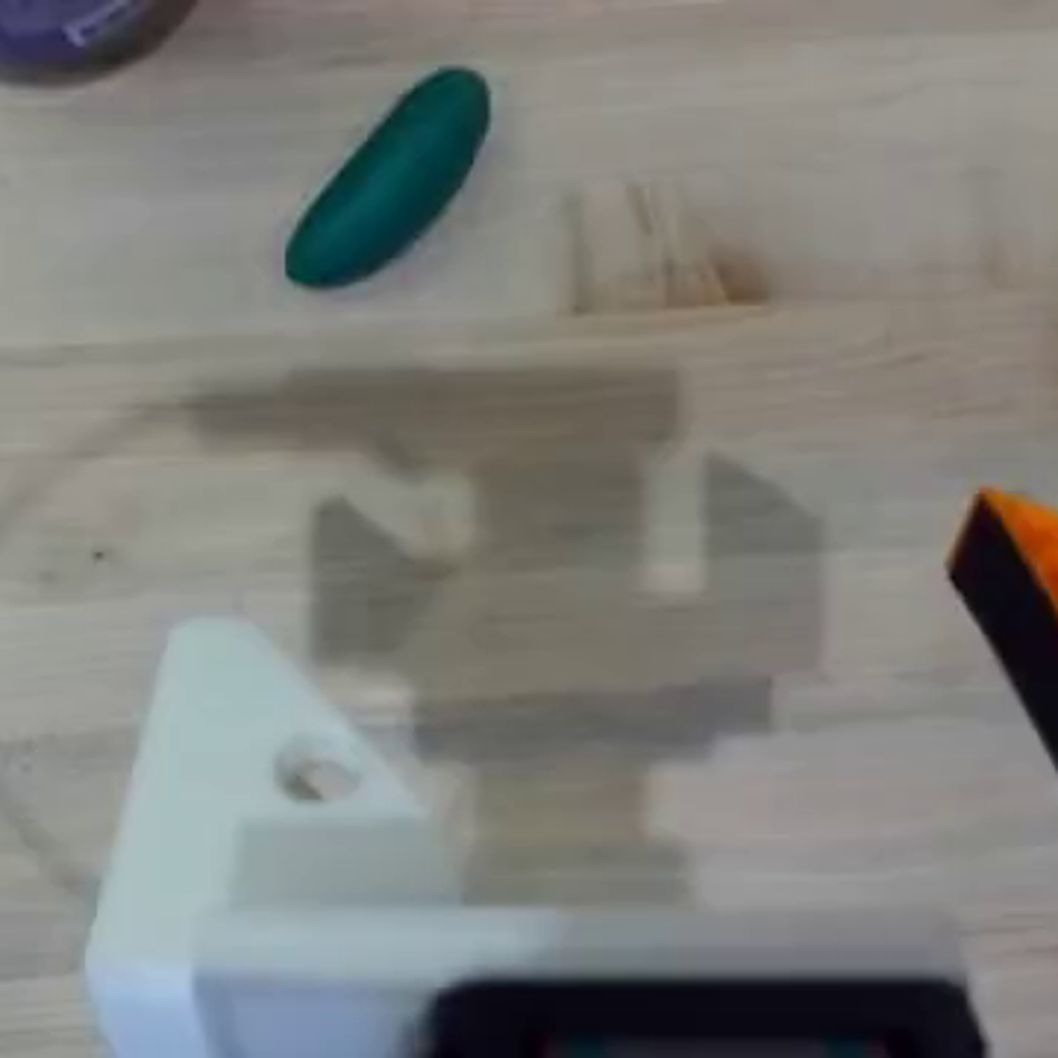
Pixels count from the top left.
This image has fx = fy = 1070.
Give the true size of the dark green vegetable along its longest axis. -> approx. 10cm
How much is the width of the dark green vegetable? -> approx. 4cm
